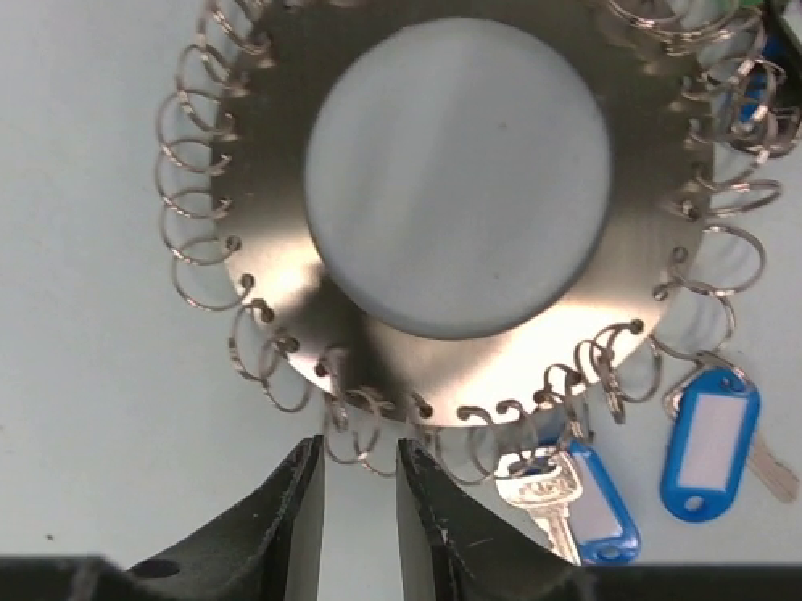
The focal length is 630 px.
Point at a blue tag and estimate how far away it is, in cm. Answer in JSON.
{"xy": [714, 434], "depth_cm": 18.9}
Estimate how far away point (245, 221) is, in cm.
18.7
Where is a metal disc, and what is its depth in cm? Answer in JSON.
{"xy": [319, 39], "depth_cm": 17.4}
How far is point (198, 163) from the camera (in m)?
0.19
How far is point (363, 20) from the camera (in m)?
0.17
